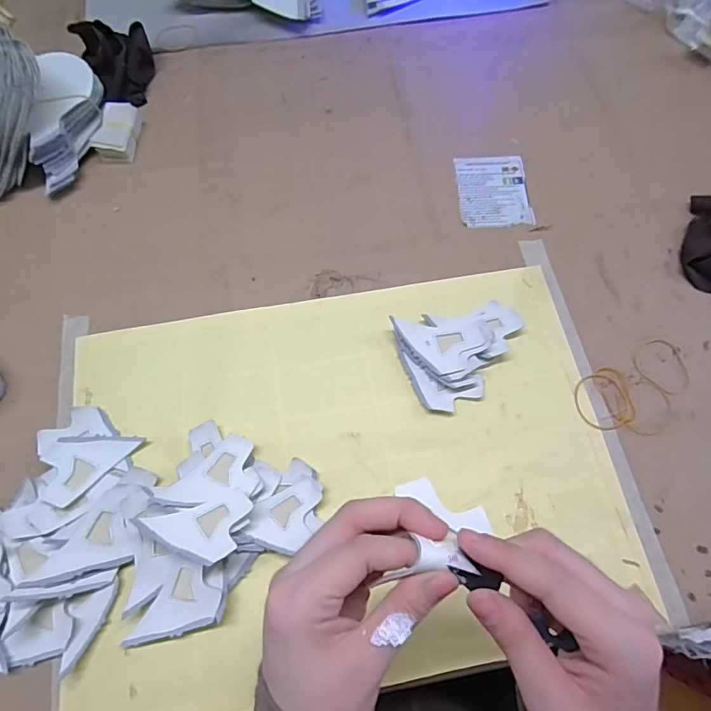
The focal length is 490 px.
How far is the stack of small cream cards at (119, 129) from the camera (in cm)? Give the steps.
Opposite edges: (124, 103), (109, 159)
Real size ~ 6.2 cm
Size in the image = sqrt((124 - 109)**2 + (159 - 103)**2) = 58 px
Depth = focal length * real size / size in the image = 490 * 6.2 / 58 = 52.4 cm
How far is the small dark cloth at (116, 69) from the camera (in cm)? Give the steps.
Opposite edges: (96, 19), (142, 106)
Real size ~ 10.8 cm
Size in the image = sqrt((142 - 96)**2 + (106 - 19)**2) = 98 px
Depth = focal length * real size / size in the image = 490 * 10.8 / 98 = 54.0 cm
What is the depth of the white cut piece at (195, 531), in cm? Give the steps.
Opposite edges: (148, 535), (252, 503)
Real size ~ 7.8 cm
Size in the image = sqrt((252 - 148)**2 + (535 - 503)**2) = 109 px
Depth = focal length * real size / size in the image = 490 * 7.8 / 109 = 35.1 cm
